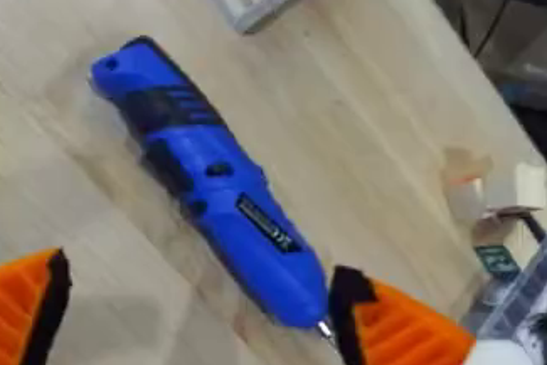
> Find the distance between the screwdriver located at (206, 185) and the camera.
13.8 in.
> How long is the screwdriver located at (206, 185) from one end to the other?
7.9 in.
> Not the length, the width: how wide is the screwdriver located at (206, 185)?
1.9 in.
